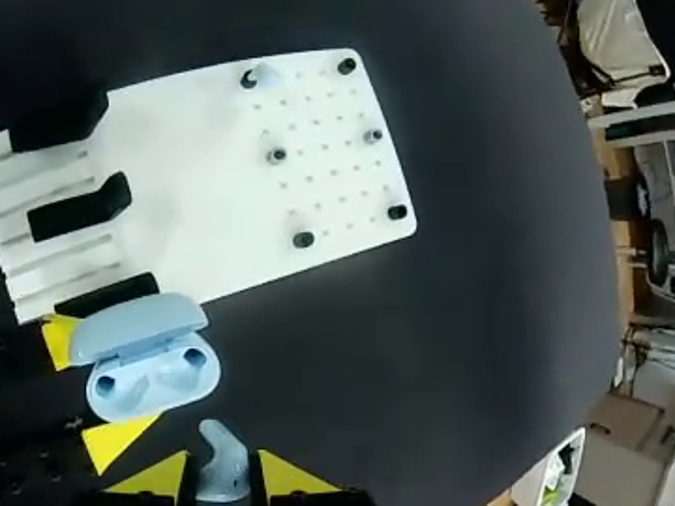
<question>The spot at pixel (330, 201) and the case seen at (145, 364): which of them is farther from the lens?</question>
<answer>The spot at pixel (330, 201) is deeper.</answer>
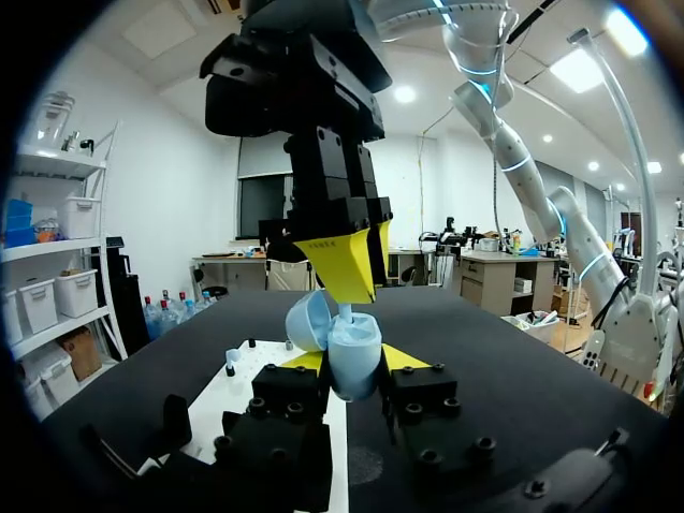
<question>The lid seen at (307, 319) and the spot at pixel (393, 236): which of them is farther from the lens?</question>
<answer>The spot at pixel (393, 236) is deeper.</answer>
